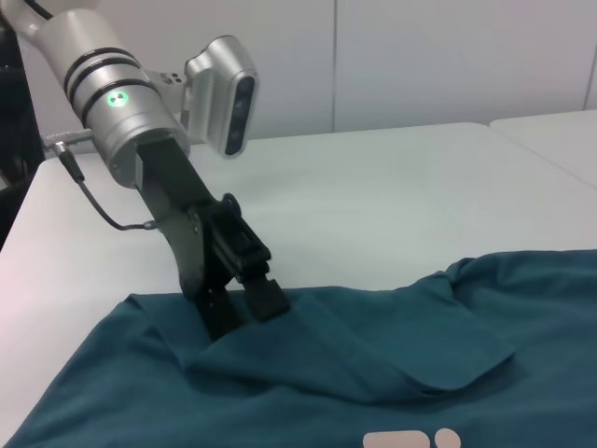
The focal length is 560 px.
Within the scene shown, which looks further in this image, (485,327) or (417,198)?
(417,198)

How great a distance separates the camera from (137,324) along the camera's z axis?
35.1 cm

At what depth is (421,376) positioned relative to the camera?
332mm

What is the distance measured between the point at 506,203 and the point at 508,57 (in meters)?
0.362

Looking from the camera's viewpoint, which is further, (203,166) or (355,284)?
(203,166)

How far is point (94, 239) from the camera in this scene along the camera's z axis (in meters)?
0.514

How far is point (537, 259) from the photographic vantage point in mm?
432

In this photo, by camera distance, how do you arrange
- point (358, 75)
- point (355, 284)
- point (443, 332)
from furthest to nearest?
point (358, 75), point (355, 284), point (443, 332)

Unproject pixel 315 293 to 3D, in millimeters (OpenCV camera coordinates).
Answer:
(8, 47, 393)

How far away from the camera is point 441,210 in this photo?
55.6 centimetres

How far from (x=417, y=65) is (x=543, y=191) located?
0.309 m

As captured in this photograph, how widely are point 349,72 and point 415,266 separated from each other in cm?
42.5

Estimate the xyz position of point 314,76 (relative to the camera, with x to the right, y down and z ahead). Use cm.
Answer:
(1.6, -21.1, 79.9)

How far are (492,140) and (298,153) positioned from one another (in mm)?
255

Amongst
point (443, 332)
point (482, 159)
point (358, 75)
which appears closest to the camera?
point (443, 332)

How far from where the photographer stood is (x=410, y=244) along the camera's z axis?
497 millimetres

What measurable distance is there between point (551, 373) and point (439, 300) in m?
0.080

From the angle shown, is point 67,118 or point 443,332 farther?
point 67,118

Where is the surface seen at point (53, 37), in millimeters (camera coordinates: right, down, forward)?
(-171, -129, 391)

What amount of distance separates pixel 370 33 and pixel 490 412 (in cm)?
60.0

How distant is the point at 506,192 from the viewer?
1.940 feet

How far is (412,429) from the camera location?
300 mm

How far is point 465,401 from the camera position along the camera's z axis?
0.318 m
